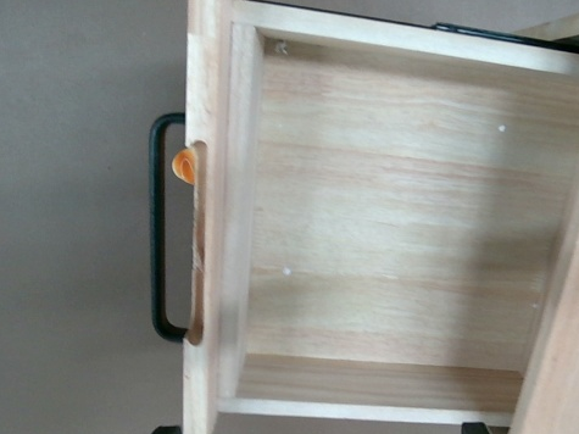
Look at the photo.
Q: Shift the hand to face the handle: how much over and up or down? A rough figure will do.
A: Translate 13cm left and 4cm up.
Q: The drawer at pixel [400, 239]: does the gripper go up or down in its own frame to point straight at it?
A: It's up.
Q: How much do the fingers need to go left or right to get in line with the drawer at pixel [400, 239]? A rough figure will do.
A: For the drawer: 5cm right.
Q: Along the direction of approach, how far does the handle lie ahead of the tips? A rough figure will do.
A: Something like 19cm.
